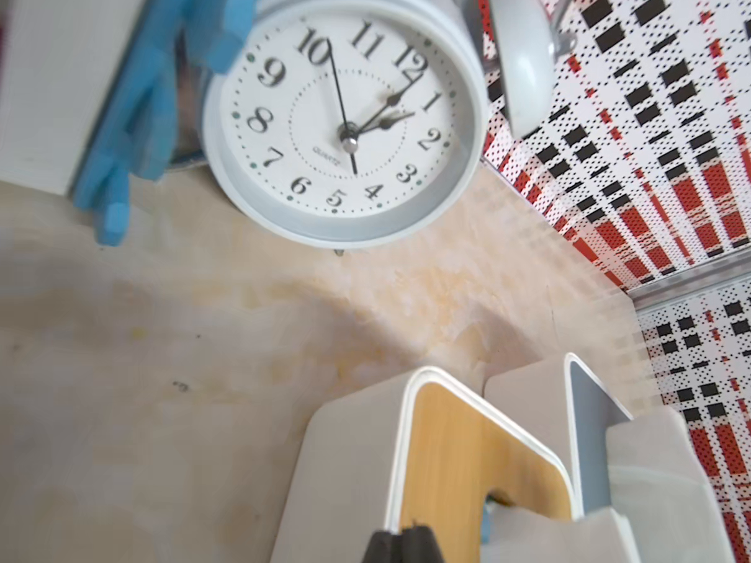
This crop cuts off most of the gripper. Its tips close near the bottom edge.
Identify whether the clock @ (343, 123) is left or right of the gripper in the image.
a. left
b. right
a.
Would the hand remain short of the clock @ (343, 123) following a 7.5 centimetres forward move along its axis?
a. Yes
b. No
a.
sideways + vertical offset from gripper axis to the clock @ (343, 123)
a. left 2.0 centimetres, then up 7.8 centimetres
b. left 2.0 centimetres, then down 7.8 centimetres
a.
